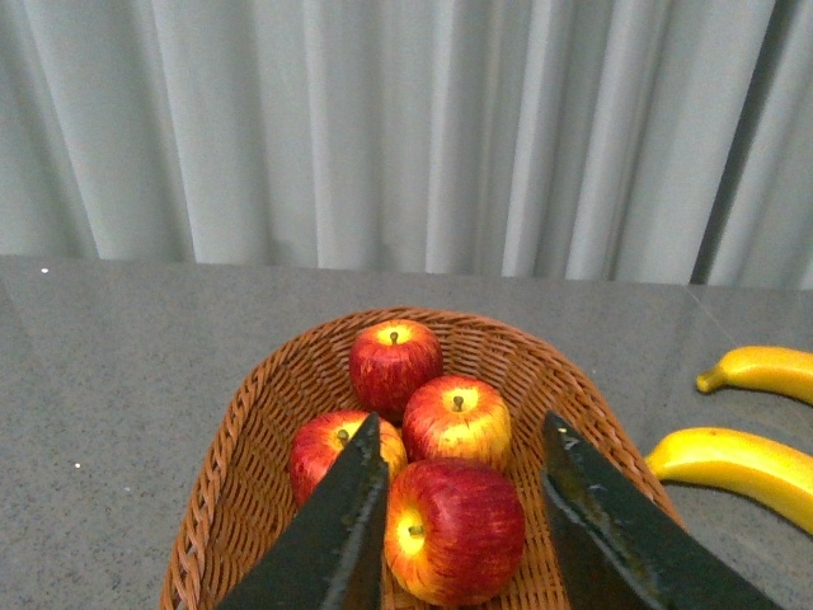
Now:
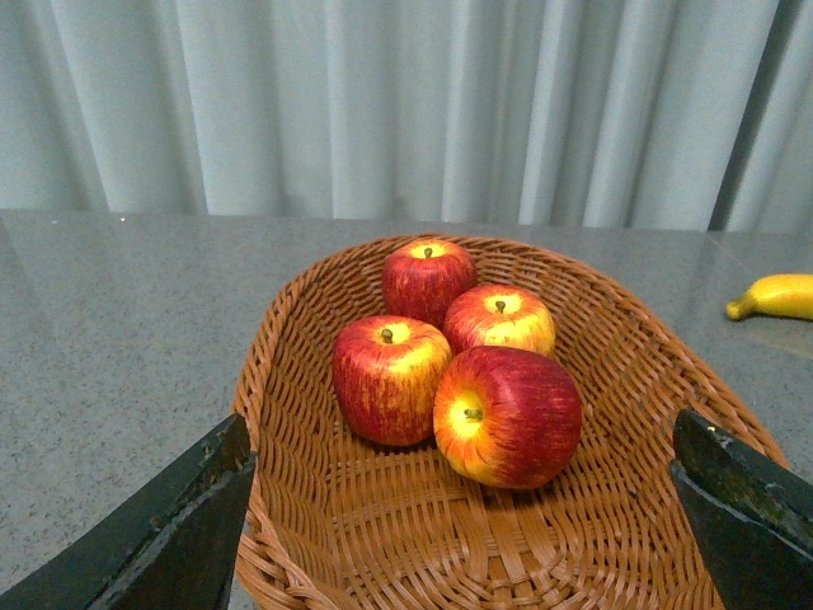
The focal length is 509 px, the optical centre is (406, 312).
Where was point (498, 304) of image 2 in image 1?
[456, 399]
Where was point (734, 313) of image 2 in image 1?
[704, 387]
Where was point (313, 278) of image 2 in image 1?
[281, 361]
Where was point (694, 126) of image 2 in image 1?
[674, 183]
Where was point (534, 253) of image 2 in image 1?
[502, 332]
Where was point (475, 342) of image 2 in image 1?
[430, 443]
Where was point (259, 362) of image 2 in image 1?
[216, 466]
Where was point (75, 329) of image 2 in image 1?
[53, 398]
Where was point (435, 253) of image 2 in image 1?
[400, 338]
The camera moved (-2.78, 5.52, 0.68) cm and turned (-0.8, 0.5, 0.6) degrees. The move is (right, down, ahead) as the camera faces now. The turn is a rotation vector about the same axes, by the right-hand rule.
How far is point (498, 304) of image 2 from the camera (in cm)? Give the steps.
Match in image 1: (456, 399)
Lens distortion: small
Corrected for the turn = (456, 399) rotated by (0.8, -0.5, -0.6) degrees = (452, 391)
Parallax in y = 391 - 304 = 87 px
Pixels from centre = 391 - 312 = 79 px
Depth = (focal length · move down - pixels from centre · move ahead) / parallax = (509 · 5.52 - 79 · 0.68) / 87 = (2809.68 - 53.72) / 87 = 2755.96 / 87 = 31.7 cm
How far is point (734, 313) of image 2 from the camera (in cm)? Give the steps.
Match in image 1: (704, 387)
Lens distortion: small
Corrected for the turn = (704, 387) rotated by (0.8, -0.5, -0.6) degrees = (698, 376)
Parallax in y = 376 - 313 = 63 px
Pixels from centre = 376 - 312 = 64 px
Depth = (focal length · move down - pixels from centre · move ahead) / parallax = (509 · 5.52 - 64 · 0.68) / 63 = (2809.68 - 43.52) / 63 = 2766.16 / 63 = 43.9 cm
